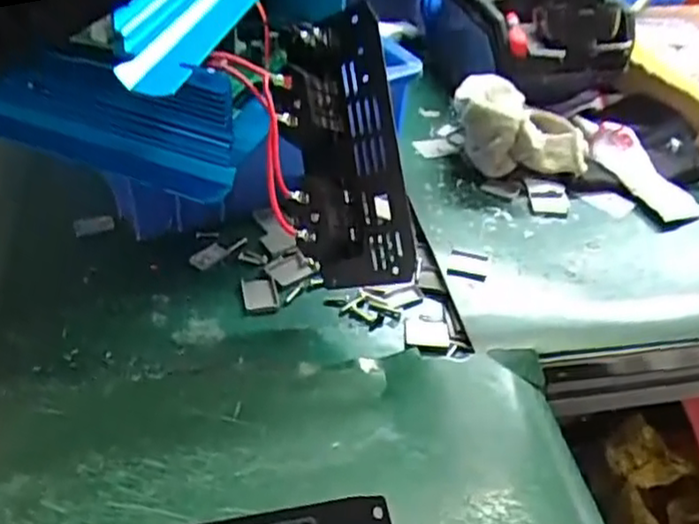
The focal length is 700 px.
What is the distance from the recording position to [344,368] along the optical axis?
1.132ft

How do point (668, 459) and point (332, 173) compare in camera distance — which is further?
point (668, 459)

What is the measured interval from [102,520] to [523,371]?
0.663 ft

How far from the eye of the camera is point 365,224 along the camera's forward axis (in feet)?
1.148

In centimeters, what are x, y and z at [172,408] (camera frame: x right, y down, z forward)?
(-8.0, 6.6, 31.6)

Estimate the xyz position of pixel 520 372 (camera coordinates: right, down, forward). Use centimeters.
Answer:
(8.5, 5.5, 34.5)

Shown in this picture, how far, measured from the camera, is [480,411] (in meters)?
0.326

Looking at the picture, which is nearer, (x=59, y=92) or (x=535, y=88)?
(x=59, y=92)

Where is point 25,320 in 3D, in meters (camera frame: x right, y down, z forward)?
(-0.160, 0.029, 0.347)

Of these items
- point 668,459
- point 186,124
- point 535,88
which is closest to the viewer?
point 186,124

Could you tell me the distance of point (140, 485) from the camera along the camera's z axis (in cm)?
28.6

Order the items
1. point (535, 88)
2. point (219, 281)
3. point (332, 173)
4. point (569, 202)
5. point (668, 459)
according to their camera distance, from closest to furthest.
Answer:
point (332, 173)
point (219, 281)
point (569, 202)
point (535, 88)
point (668, 459)

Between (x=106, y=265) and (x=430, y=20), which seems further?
(x=430, y=20)

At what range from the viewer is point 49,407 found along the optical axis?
0.312 m

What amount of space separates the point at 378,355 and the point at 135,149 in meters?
0.154

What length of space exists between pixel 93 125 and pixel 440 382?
0.205 meters

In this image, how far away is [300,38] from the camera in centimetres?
33.8

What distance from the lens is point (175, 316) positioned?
1.181ft

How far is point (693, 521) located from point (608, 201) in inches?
27.79

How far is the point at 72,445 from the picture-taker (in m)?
0.297

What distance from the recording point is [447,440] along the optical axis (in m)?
0.312

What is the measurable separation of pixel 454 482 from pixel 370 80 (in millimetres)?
189

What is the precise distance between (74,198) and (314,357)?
185 mm
